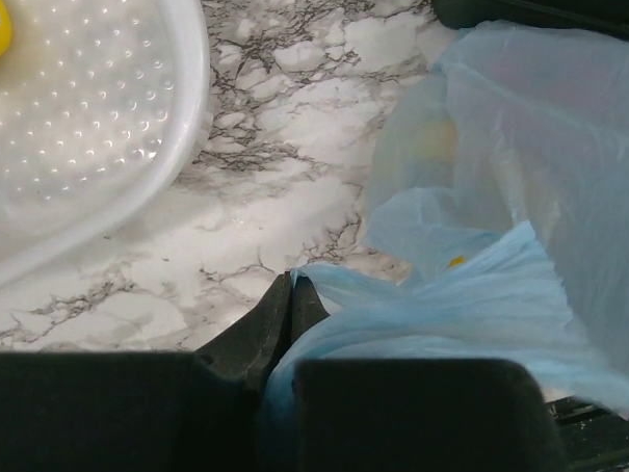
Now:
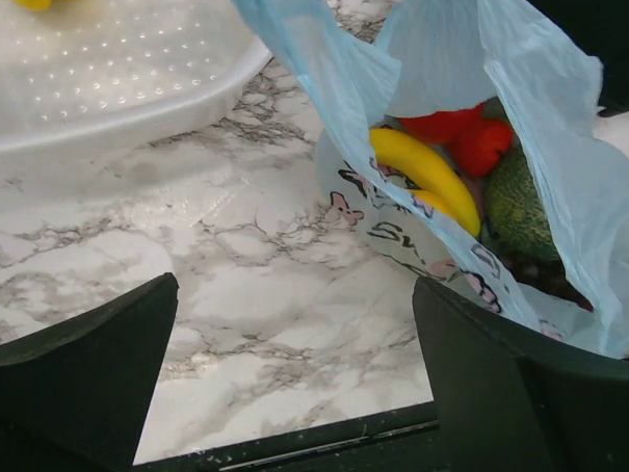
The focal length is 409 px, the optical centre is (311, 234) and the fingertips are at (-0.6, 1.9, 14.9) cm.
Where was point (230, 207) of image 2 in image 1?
[229, 250]
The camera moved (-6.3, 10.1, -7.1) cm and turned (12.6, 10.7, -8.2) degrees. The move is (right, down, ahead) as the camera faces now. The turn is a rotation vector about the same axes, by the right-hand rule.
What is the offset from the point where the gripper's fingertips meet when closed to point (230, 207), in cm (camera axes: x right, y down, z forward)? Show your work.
In image 1: (229, 250)
Lens distortion: small
Corrected for the turn = (229, 250) rotated by (-12.6, -10.7, 8.2) degrees = (133, 327)
Parallax in y = 327 − 207 = 120 px
Pixels from centre = 327 − 234 = 93 px
Depth = (focal length × move down − pixels from centre × move ahead) ÷ parallax = (409 × 10.1 − 93 × (-7.1)) ÷ 120 = (4130.9 − (-660.3)) ÷ 120 = 4791.2 ÷ 120 = 39.9 cm
Right of the camera = (x − centre x) × depth ÷ focal length = (230 − 311) × 39.9 ÷ 409 = -7.9 cm
Down from the camera = (y − centre y) × depth ÷ focal length = (207 − 234) × 39.9 ÷ 409 = -2.6 cm
Offset = (right, down, depth) − fingertips = (-7.9, -2.6, 39.9) − (-0.6, 1.9, 14.9) = (-7.3, -4.5, 25.0) cm
Between the fingers? no
